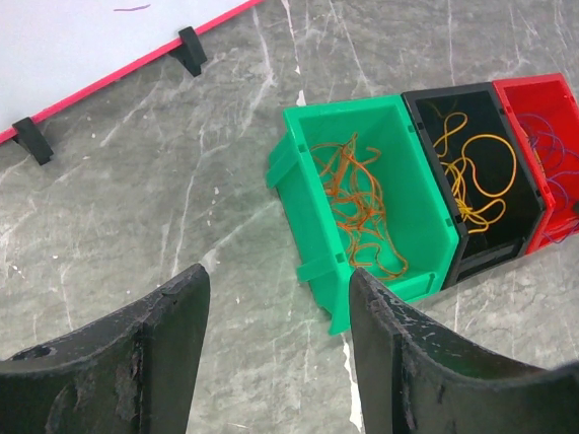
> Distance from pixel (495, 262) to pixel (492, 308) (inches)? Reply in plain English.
approx 2.3 in
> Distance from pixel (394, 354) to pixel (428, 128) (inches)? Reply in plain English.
approx 15.5 in
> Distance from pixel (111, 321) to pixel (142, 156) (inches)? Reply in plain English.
approx 11.9 in
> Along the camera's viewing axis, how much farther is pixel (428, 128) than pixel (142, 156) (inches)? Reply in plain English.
I'd say 2.5 in.
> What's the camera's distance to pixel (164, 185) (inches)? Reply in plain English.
Somewhere near 14.7 in.
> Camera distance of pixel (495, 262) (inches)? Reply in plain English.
That's 17.1 in.
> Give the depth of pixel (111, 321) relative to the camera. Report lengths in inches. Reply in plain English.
That's 3.7 in.
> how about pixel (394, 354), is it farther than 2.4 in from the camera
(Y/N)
Y
